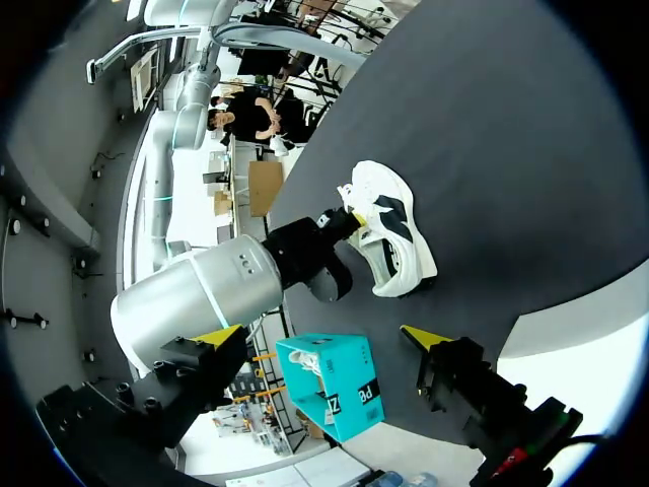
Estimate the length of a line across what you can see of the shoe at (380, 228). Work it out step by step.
Real span ≈ 12.8 cm
Opposite edges: (348, 239), (413, 218)
Span in pixels = √((413 - 348)² + (239 - 218)²) = 68 px
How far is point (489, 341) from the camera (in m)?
0.249
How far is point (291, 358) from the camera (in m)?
0.722
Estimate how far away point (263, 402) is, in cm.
236.9
